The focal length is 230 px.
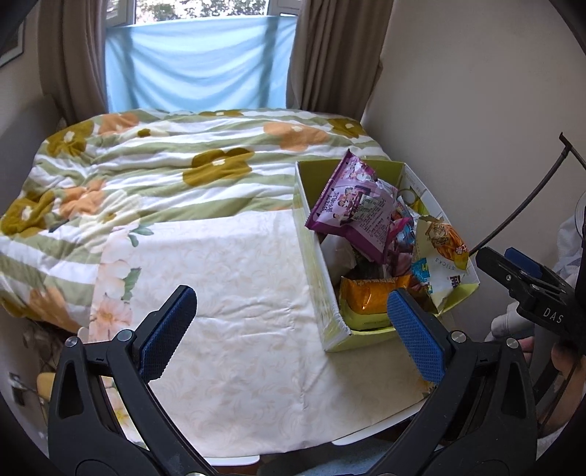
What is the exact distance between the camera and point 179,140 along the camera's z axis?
2.833 feet

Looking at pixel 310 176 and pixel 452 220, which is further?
pixel 452 220

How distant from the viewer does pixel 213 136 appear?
2.998ft

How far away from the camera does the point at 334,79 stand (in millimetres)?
1260

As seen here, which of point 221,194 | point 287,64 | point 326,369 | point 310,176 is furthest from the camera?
point 287,64

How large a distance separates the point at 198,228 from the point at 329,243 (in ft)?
0.848

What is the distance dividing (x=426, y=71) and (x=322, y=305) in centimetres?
119.0

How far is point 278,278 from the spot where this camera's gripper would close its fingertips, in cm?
25.6

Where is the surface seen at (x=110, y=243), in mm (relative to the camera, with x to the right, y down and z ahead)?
(-383, 40, 354)

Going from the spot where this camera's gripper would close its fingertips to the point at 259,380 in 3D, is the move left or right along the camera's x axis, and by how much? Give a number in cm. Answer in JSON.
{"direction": "left", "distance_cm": 4.8}

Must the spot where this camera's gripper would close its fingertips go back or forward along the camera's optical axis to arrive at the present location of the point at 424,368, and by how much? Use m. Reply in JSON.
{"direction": "back", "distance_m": 0.065}

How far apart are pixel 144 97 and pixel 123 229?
1.278 metres

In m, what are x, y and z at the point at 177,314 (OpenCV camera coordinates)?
(-0.053, 0.041, 0.087)

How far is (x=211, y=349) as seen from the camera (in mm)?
282

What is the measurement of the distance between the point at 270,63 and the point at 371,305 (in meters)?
1.512

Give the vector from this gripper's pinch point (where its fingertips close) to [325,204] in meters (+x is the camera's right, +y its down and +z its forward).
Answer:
(0.042, -0.059, 0.156)

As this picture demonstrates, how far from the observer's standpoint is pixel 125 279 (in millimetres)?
317

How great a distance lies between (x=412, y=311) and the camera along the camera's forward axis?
88 millimetres

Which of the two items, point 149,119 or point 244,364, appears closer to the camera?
point 244,364

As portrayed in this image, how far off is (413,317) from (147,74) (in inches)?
66.18

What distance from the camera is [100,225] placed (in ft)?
1.871

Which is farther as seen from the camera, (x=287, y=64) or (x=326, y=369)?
(x=287, y=64)

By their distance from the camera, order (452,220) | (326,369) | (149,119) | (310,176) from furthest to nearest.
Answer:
(149,119), (452,220), (310,176), (326,369)

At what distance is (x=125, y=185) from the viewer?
0.694 meters

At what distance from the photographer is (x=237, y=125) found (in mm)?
978

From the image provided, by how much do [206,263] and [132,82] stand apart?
1.478 m

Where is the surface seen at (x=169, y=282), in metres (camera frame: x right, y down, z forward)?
(-0.213, 0.101, 0.335)
